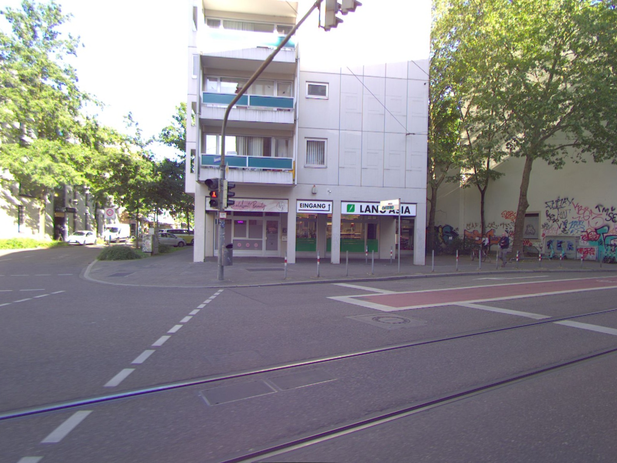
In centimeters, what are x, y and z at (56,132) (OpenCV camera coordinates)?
(-2369, -892, 3504)

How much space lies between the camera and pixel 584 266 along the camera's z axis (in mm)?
21204

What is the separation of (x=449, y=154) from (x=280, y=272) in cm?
2302

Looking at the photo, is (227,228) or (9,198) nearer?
(227,228)

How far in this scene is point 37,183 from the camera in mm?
29735

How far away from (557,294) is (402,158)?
37.1 feet

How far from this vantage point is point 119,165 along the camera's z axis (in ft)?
85.0

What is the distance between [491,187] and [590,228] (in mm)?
8077

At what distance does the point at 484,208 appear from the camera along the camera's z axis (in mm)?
33554

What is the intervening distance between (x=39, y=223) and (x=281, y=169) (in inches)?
1098

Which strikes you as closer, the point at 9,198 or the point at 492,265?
the point at 492,265

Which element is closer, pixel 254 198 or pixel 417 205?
pixel 254 198

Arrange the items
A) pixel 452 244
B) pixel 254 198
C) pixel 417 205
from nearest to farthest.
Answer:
1. pixel 254 198
2. pixel 417 205
3. pixel 452 244

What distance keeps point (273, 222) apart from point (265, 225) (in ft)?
10.0

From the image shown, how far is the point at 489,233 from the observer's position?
33121 mm

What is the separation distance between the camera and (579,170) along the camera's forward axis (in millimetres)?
27445

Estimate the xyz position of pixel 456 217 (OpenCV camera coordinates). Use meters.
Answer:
(13.54, -1.28, 35.29)

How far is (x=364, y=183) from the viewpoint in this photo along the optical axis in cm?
1991

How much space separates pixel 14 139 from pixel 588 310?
45.0 meters

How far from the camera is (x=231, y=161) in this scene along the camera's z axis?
17583 millimetres

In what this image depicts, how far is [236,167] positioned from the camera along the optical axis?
19245 millimetres

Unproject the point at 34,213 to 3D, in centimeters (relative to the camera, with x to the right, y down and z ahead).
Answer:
(-2887, -179, 3918)

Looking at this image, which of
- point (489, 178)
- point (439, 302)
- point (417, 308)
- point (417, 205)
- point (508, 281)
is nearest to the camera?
point (417, 308)
